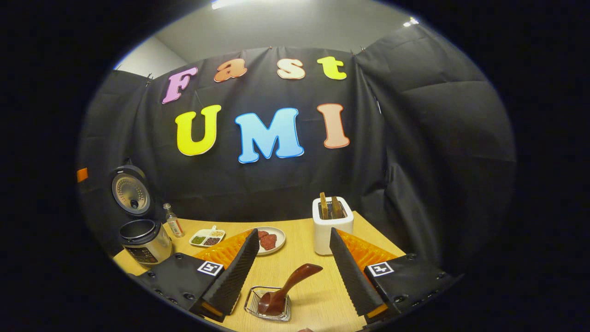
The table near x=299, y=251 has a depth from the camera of 44 cm.
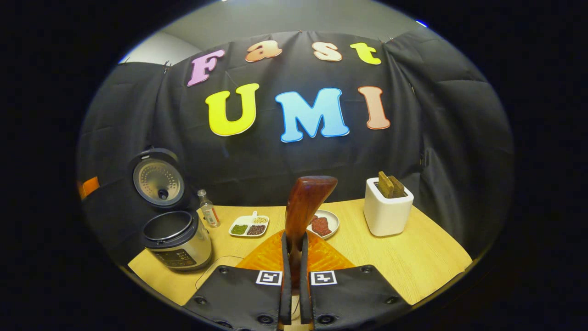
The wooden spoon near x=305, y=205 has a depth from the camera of 10 cm.
